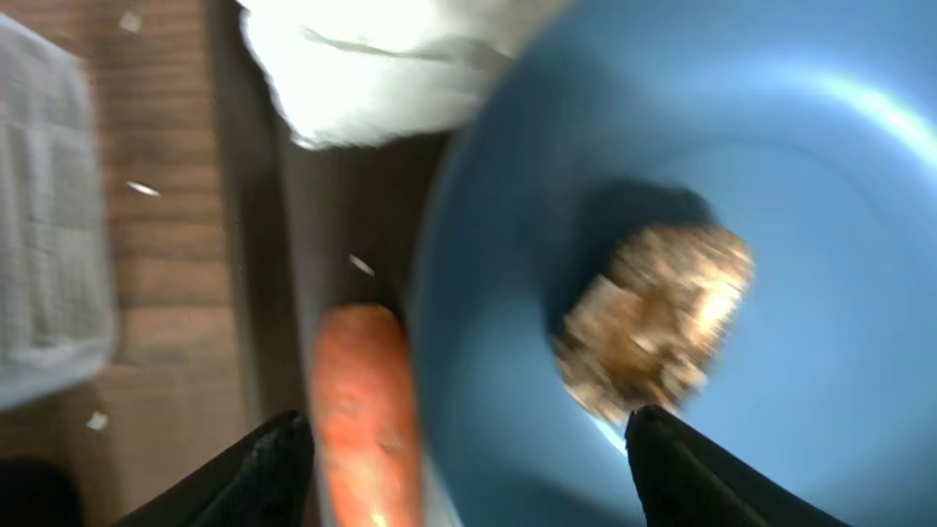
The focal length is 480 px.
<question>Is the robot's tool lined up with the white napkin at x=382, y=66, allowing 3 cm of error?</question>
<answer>nope</answer>
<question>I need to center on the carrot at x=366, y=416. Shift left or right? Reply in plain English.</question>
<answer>Compared with the jaws, the carrot at x=366, y=416 is off to the left.</answer>
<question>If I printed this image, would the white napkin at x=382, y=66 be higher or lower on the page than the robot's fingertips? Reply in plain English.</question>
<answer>In the image, the white napkin at x=382, y=66 appears higher than the robot's fingertips.</answer>
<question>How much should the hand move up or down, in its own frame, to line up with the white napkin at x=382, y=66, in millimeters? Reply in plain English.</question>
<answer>The up/down move of the end effector in its own frame that lines it up with the white napkin at x=382, y=66 is 62 mm up.</answer>
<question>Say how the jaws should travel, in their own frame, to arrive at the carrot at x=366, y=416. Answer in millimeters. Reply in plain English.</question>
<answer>The hand-frame displacement from the fingertips to the carrot at x=366, y=416 is 28 mm left, 22 mm down and 27 mm forward.</answer>
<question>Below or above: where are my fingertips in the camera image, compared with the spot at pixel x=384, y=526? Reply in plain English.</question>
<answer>In the camera image, the fingertips are above the spot at pixel x=384, y=526.</answer>
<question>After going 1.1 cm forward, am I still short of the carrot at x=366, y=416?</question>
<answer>yep</answer>
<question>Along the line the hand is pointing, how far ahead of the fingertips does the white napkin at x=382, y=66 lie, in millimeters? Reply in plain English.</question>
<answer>The axial distance from the jaws to the white napkin at x=382, y=66 is 88 mm.</answer>
